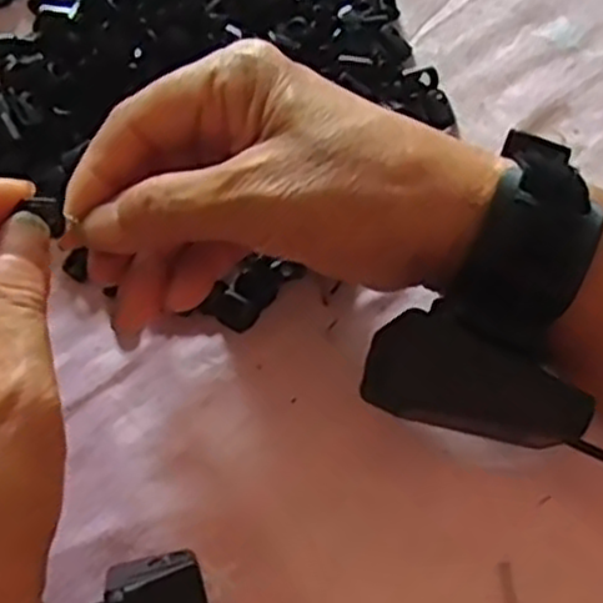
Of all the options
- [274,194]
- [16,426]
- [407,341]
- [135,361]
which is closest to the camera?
[16,426]

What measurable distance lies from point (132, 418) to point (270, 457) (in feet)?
0.170

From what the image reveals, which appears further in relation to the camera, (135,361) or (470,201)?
(135,361)

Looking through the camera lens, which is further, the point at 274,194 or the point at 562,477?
the point at 562,477

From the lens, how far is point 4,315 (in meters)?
0.246

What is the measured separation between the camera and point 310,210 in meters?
0.260

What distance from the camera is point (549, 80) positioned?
36.2cm

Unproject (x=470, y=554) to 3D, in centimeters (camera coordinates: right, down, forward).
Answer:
(5.9, 8.9, 30.4)

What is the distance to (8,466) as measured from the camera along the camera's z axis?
0.748 ft

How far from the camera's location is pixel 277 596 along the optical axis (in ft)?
0.977

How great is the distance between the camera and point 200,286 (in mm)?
303

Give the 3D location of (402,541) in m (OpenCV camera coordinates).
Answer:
(0.035, 0.084, 0.305)

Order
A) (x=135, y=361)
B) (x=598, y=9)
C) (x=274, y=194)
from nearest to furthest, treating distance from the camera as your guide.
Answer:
(x=274, y=194)
(x=135, y=361)
(x=598, y=9)

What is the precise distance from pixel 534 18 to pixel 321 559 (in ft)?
0.790

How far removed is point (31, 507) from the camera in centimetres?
23.2

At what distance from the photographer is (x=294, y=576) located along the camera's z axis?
300 millimetres

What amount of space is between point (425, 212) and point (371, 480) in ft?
0.340

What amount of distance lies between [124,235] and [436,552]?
15.2 cm

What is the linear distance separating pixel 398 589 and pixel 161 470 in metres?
0.093

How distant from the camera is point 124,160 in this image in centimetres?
28.1

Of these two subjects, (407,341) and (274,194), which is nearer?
(274,194)

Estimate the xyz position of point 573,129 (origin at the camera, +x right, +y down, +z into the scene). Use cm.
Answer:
(11.3, -7.1, 35.6)

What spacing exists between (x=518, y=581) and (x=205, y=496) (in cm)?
11.3
